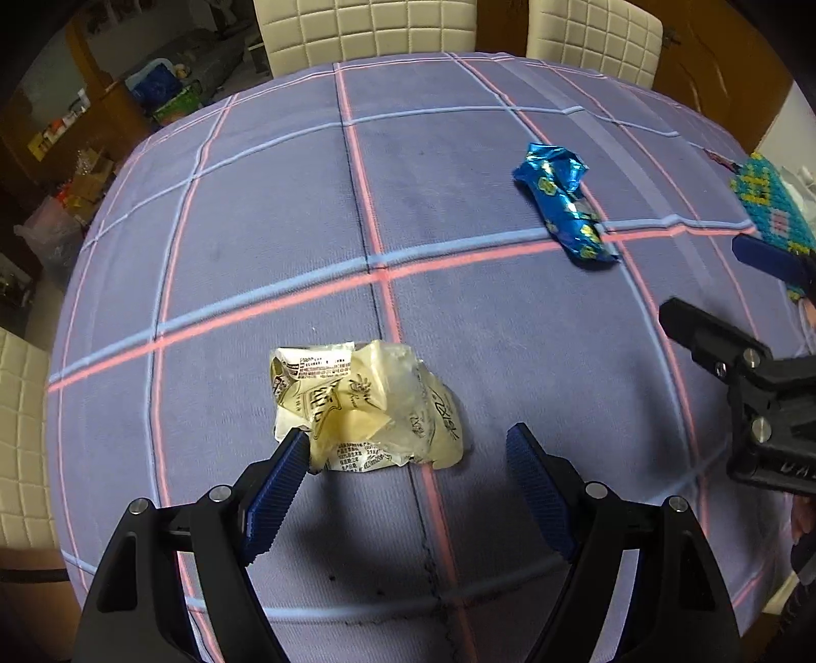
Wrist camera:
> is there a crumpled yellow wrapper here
Yes.
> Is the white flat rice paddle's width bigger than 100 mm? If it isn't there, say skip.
skip
